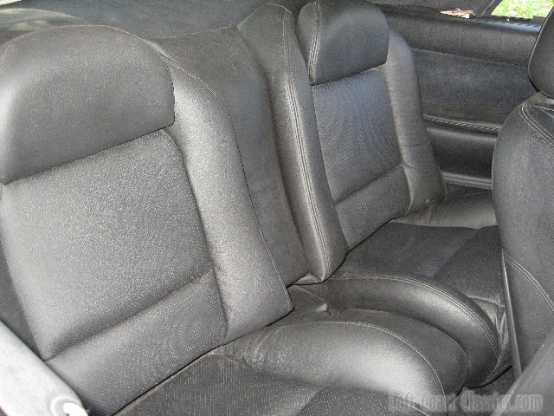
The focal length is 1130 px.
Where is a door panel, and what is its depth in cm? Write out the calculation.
Position in the image: (467, 84)
Opposite edges: (454, 16), (480, 186)
Span in the image = sqrt((480 - 454)**2 + (186 - 16)**2) = 172 px
True span ~ 44.2 cm
Distance from the camera = focal length * true span / span in the image = 1130 * 44.2 / 172 = 290.4 cm
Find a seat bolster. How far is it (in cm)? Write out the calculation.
Position in the image: (227, 206)
Opposite edges: (177, 63), (260, 326)
Span in the image = sqrt((260 - 177)**2 + (326 - 63)**2) = 276 px
True span ~ 52.0 cm
Distance from the camera = focal length * true span / span in the image = 1130 * 52.0 / 276 = 212.9 cm
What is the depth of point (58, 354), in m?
1.90
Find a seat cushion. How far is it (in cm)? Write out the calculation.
Position in the image: (432, 285)
Opposite edges: (352, 250), (505, 318)
Span in the image = sqrt((505 - 352)**2 + (318 - 250)**2) = 167 px
True span ~ 35.6 cm
Distance from the camera = focal length * true span / span in the image = 1130 * 35.6 / 167 = 240.9 cm
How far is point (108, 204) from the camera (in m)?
1.97
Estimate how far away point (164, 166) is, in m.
2.05
